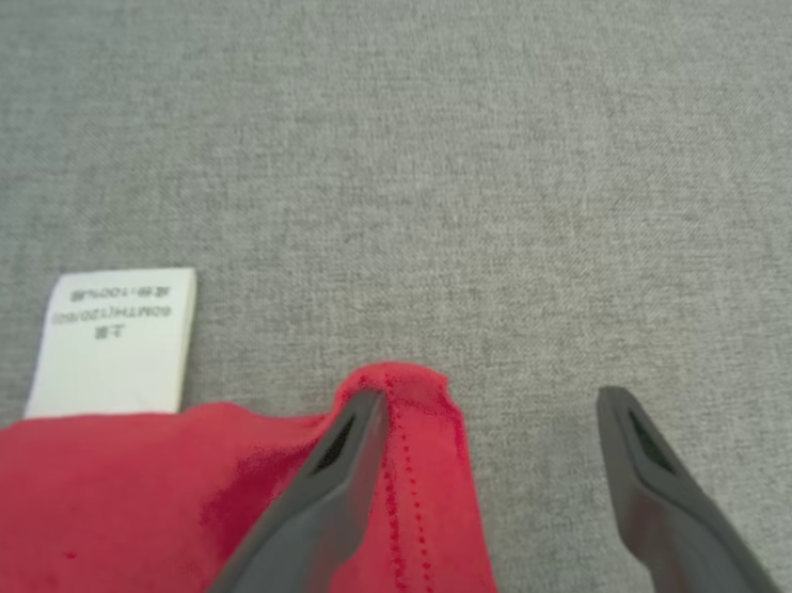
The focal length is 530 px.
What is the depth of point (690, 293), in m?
0.128
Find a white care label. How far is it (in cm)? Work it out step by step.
Pixel: (114, 342)
Opposite edges: (40, 345), (190, 339)
Size in pixels = sqrt((190 - 40)^2 + (345 - 339)^2) = 150 px
Actual size ≈ 2.8 cm
Distance from the camera = focal length * actual size / size in pixels = 530 * 2.8 / 150 = 9.9 cm
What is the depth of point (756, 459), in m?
0.119
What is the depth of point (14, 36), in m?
0.118
